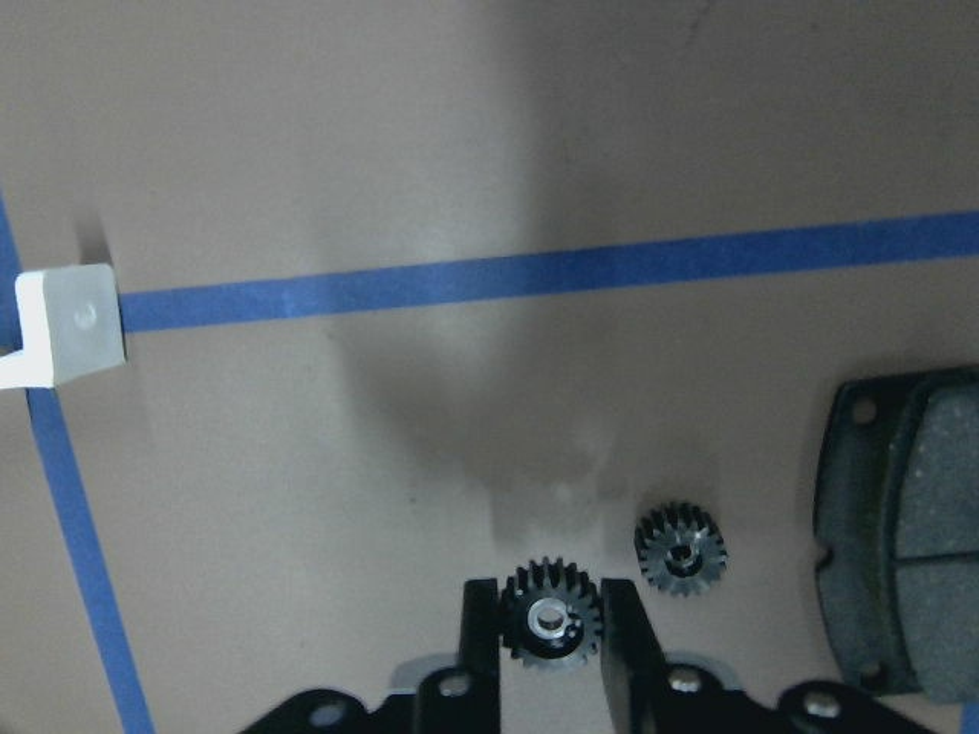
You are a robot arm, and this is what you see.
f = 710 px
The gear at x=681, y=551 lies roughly 0.041 m from the fingertips.
